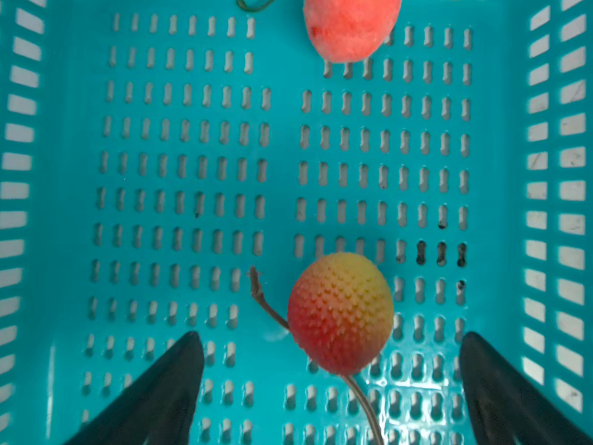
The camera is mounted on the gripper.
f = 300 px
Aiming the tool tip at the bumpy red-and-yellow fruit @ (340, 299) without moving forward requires 0.3 centimetres to the right and 0.9 centimetres up.
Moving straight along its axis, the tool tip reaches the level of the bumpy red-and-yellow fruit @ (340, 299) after 1.2 centimetres.
